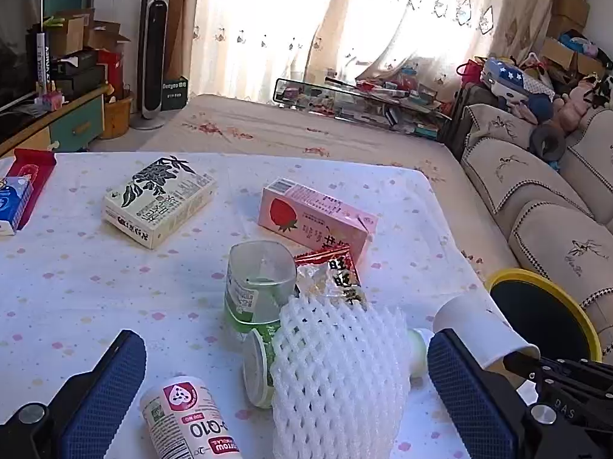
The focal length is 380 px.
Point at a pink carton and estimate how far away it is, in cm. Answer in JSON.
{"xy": [316, 217], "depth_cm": 39.1}
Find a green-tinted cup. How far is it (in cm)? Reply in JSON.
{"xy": [259, 286], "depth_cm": 26.1}
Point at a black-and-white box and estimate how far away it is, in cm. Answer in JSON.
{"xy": [161, 201], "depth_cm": 38.1}
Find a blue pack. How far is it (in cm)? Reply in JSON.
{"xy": [3, 204], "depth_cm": 33.6}
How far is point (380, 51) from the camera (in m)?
2.601
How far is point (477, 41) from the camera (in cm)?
238.3
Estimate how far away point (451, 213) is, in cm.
168.5
